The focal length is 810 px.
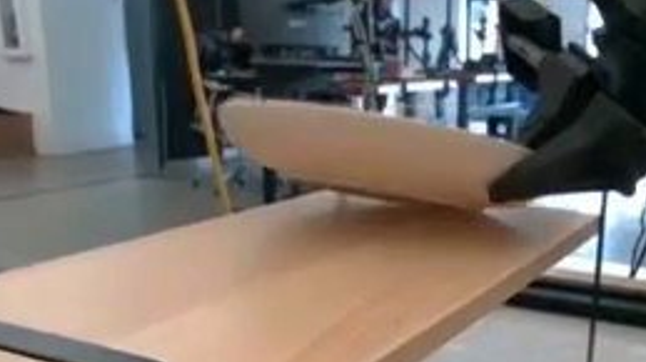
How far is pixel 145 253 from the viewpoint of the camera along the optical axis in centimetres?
41.3

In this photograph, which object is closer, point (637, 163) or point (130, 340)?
point (130, 340)

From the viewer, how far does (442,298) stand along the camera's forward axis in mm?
335

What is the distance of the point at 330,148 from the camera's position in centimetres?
42.2

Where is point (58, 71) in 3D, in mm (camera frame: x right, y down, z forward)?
(-1789, -733, 6172)

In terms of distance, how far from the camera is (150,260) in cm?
39.8

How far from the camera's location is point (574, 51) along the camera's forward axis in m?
0.45

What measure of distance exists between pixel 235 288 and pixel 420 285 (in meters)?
0.08

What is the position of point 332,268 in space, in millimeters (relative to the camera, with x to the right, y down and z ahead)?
(6, 41, 381)

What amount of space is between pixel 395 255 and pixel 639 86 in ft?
0.51

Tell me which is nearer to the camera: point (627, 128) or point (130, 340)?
point (130, 340)

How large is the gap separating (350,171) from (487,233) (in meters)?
0.09

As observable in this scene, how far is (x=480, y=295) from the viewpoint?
1.134ft

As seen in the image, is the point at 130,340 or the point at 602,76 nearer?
the point at 130,340

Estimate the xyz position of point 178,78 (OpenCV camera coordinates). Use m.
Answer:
(-0.921, -0.657, 5.746)

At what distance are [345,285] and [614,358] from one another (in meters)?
0.37

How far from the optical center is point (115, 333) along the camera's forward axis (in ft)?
0.97

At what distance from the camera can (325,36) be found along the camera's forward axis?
4443mm

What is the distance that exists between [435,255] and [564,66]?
128 millimetres

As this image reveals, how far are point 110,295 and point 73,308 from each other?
0.02 meters

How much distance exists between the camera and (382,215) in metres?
0.49
